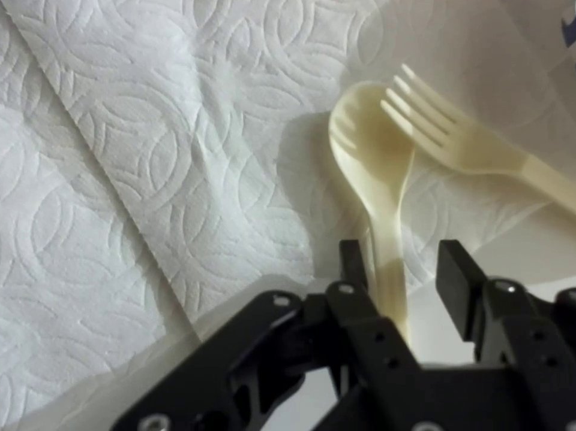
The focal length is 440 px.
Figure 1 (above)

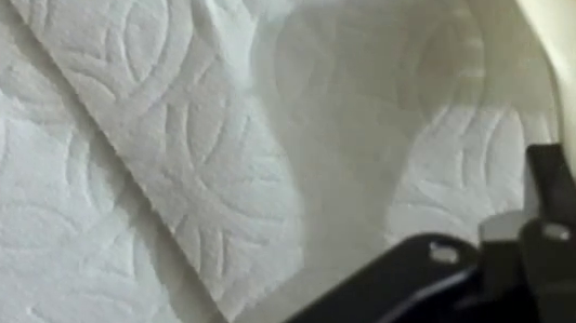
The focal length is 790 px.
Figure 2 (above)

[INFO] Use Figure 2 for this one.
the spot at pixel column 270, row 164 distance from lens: 20.3 centimeters
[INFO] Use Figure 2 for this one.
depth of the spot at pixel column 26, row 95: 21.9 centimeters
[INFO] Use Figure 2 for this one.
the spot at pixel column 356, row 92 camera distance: 19.9 centimeters
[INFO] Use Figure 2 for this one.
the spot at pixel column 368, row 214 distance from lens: 19.8 centimeters
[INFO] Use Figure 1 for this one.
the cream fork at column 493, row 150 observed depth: 17.7 centimeters
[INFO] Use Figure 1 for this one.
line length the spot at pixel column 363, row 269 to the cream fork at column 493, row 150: 8.3 centimeters
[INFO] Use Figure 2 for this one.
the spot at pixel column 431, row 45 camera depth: 19.6 centimeters
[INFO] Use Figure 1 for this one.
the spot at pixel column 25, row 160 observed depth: 19.8 centimeters
